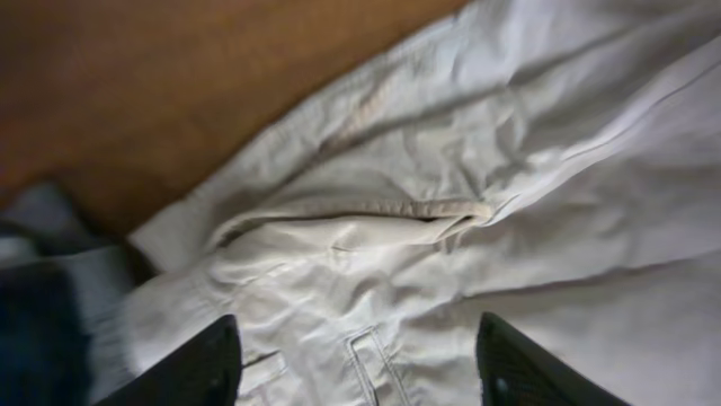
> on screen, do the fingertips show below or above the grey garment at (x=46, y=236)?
In the shot, the fingertips are below the grey garment at (x=46, y=236).
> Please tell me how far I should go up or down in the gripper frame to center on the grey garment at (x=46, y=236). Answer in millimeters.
It's 52 millimetres down in the gripper's frame.
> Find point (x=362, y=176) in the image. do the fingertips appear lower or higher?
In the image, the fingertips appear lower than point (x=362, y=176).
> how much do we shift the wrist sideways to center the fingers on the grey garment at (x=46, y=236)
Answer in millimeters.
Around 207 millimetres to the left.
